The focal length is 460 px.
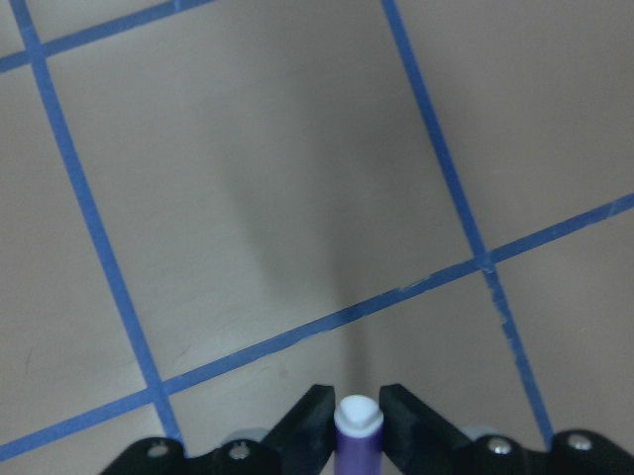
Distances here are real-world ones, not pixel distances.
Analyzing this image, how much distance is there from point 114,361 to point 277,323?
0.11 m

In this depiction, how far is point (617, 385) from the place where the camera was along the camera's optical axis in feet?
1.08

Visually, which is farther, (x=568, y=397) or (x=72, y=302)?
(x=568, y=397)

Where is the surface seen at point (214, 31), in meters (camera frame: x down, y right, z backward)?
(-0.144, -0.073, -0.317)

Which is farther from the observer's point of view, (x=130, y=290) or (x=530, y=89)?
(x=530, y=89)

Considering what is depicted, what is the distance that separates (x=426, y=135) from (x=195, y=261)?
183 millimetres

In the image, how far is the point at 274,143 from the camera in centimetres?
31.8

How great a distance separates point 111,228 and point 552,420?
33.4 centimetres

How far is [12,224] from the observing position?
302mm

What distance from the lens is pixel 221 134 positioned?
31.5 cm

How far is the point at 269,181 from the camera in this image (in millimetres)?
316

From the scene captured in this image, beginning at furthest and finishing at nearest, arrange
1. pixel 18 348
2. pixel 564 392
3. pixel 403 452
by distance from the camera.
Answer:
pixel 564 392 > pixel 18 348 > pixel 403 452

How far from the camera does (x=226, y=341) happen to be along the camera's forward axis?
0.31 metres

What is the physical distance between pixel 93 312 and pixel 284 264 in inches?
5.12

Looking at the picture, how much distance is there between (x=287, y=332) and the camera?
31.3cm

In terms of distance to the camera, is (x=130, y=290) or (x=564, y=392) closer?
(x=130, y=290)

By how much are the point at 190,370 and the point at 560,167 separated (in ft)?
0.97

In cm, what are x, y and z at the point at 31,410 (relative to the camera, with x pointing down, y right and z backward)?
(11.2, -18.8, -29.9)

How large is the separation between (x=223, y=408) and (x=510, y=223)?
0.779 feet

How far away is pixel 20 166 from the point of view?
0.30m

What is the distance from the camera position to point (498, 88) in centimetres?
33.1

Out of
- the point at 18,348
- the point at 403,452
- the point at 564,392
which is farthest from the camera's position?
the point at 564,392

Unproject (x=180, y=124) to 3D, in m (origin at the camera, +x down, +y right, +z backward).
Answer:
(-0.079, -0.095, -0.313)
